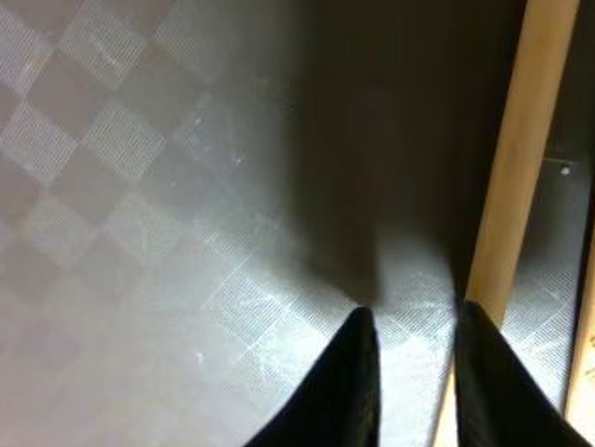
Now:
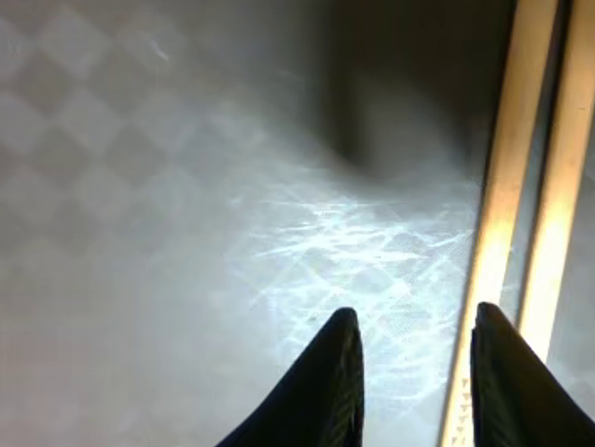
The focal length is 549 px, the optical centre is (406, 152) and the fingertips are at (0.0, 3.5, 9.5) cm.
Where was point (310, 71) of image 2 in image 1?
[290, 77]
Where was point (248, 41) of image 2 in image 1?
[213, 41]
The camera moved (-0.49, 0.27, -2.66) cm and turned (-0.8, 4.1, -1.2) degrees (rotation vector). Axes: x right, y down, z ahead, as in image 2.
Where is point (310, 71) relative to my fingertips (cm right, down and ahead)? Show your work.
Match in image 1: (290, 77)
Lens distortion: small
With the camera's turn undone = (290, 77) rotated by (0.8, -4.1, 1.2) degrees = (250, 65)
Shift in x = 250 − 310 = -60 px
Pixels from centre = 250 − 406 = -156 px
Depth = (focal length × move right − pixels from centre × move ahead) / shift = (549 × (-0.49) − (-156) × (-2.66)) / (-60) = (-269.01 − 414.96) / (-60) = -683.97 / (-60) = 11.4 cm
Right of the camera = (x − centre x) × depth / focal length = (310 − 406) × 11.4 / 549 = -2.0 cm
Down from the camera = (y − centre y) × depth / focal length = (71 − 152) × 11.4 / 549 = -1.7 cm
Offset = (right, down, depth) − fingertips = (-2.0, -1.7, 11.4) − (0.0, 3.5, 9.5) = (-2.0, -5.2, 1.9) cm
Between the fingers? no
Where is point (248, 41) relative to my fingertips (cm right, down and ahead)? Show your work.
Match in image 1: (213, 41)
Lens distortion: small
With the camera's turn undone = (213, 41) rotated by (0.8, -4.1, 1.2) degrees = (170, 25)
Shift in x = 170 − 248 = -78 px
Pixels from centre = 170 − 406 = -236 px
Depth = (focal length × move right − pixels from centre × move ahead) / shift = (549 × (-0.49) − (-236) × (-2.66)) / (-78) = (-269.01 − 627.76) / (-78) = -896.77 / (-78) = 11.5 cm
Right of the camera = (x − centre x) × depth / focal length = (248 − 406) × 11.5 / 549 = -3.3 cm
Down from the camera = (y − centre y) × depth / focal length = (41 − 152) × 11.5 / 549 = -2.3 cm
Offset = (right, down, depth) − fingertips = (-3.3, -2.3, 11.5) − (0.0, 3.5, 9.5) = (-3.3, -5.8, 2.0) cm
Between the fingers? no
